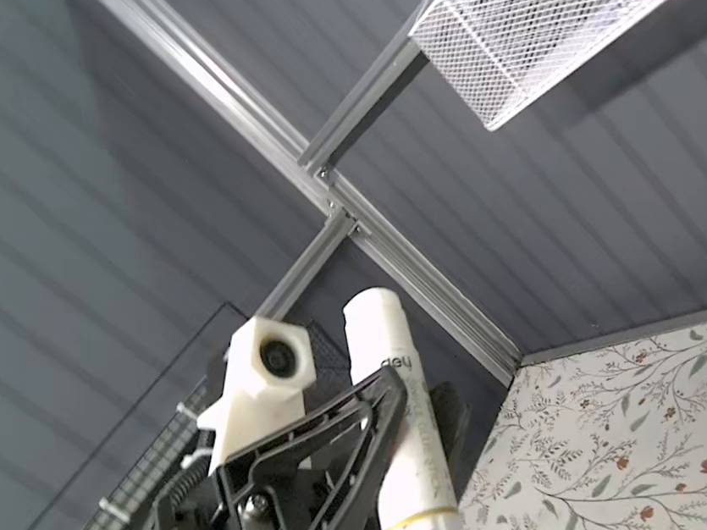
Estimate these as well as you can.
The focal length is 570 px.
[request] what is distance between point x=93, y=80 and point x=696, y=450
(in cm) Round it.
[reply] 86
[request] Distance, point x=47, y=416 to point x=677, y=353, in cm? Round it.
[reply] 74
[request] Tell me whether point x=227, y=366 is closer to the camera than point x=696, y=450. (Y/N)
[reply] Y.
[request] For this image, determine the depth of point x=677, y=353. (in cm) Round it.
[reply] 62
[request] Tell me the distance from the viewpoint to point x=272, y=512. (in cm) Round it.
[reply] 20
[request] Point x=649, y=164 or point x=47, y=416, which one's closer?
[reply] point x=649, y=164
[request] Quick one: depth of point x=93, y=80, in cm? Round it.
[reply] 85
